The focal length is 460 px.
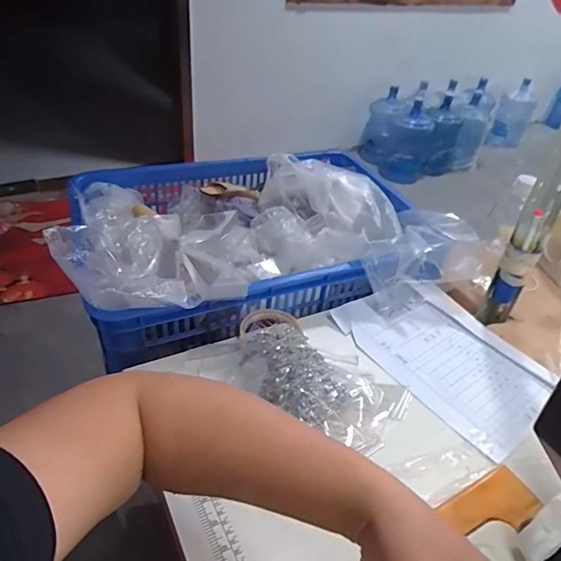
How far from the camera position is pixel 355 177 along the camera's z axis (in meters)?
0.90

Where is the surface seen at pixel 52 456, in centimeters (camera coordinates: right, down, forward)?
(-13.7, 10.6, 27.5)

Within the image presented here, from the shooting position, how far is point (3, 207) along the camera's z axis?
2204 millimetres

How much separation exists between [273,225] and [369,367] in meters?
0.32

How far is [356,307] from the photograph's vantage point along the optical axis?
2.358ft

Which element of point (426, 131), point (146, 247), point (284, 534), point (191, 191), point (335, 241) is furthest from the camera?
point (426, 131)

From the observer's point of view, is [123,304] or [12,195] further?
[12,195]

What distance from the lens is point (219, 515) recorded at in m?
0.45

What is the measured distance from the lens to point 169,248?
67.7 cm

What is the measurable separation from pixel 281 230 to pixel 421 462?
1.452 feet

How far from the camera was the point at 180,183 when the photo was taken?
3.091 feet

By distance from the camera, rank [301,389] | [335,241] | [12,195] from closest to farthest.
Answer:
[301,389]
[335,241]
[12,195]

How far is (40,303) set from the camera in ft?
5.66

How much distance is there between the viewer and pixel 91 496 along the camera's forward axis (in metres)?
0.28

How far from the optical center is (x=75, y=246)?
0.63 m

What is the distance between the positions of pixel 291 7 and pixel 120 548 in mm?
2443

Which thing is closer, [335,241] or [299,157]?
[335,241]

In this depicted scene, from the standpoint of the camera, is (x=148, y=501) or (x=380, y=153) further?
(x=380, y=153)

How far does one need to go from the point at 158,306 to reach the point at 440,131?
2.41 m

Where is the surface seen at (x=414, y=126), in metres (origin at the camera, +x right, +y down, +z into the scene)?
(0.737, -0.848, 2.521)

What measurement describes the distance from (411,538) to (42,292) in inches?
70.60

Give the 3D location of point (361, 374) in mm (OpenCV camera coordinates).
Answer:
(105, 123, 596)

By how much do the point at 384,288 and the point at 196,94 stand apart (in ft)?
7.41
